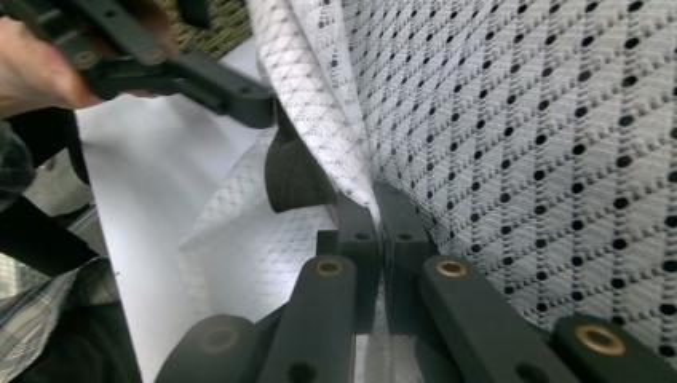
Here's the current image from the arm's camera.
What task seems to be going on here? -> Some fabric is being gripped and handled, perhaps to fold or spread it.
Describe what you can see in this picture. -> Dark gripper jaws pinch a light, patterned mesh fabric over a white surface, while a hand and another dark gripper are at the upper left.
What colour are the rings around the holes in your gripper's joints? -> They are a brassy gold colour.
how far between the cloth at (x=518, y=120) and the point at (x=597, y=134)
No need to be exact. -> 0.02m
